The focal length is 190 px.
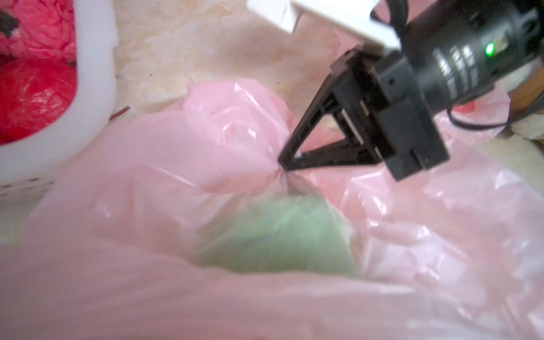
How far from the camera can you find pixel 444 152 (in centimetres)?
10.3

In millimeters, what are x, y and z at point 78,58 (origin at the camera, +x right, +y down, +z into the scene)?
(-92, -48, 89)

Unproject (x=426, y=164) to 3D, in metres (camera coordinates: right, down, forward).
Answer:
(0.087, -0.002, 0.109)

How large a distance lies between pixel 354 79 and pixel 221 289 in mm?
131

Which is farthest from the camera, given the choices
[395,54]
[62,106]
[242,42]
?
[242,42]

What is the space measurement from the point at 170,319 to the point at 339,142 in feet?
0.56

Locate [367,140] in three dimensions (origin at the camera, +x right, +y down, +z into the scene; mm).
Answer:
(65, -18, 131)

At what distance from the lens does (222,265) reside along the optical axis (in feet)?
0.51

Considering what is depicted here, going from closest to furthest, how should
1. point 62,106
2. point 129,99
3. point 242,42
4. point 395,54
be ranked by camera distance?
point 395,54, point 62,106, point 129,99, point 242,42

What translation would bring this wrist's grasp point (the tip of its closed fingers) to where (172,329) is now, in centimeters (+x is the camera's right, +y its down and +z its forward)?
(-6.4, 4.6, 2.6)

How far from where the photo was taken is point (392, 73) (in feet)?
0.30

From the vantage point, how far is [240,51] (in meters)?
0.26

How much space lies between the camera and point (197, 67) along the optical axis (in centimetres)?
23.3

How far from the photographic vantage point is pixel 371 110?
11.6 cm

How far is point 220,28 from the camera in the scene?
0.27 meters

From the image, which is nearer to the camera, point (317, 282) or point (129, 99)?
point (317, 282)

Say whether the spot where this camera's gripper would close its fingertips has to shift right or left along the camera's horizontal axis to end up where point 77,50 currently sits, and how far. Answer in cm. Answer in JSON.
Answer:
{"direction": "left", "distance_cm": 9.3}

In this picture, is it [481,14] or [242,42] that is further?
[242,42]

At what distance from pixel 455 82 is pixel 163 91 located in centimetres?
24.5

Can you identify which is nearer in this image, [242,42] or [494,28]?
[494,28]

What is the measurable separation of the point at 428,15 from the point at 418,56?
2.8cm

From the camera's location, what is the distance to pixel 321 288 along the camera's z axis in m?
0.15

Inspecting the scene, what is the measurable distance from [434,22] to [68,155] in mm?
188

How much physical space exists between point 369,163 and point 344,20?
8.8 cm

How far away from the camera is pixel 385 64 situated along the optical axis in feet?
0.30

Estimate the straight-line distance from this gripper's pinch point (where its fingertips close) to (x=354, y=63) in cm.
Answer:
12.5

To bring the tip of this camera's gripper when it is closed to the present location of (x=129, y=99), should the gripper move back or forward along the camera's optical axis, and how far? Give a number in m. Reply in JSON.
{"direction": "forward", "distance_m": 0.100}
